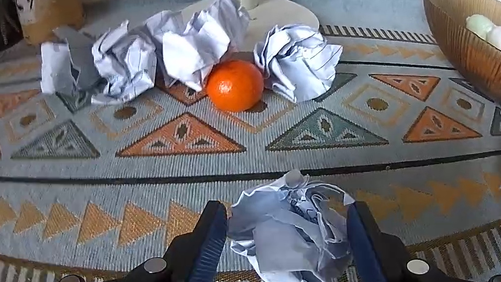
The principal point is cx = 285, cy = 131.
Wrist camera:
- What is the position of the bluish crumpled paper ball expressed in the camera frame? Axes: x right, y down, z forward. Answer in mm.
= 3, 45, 108
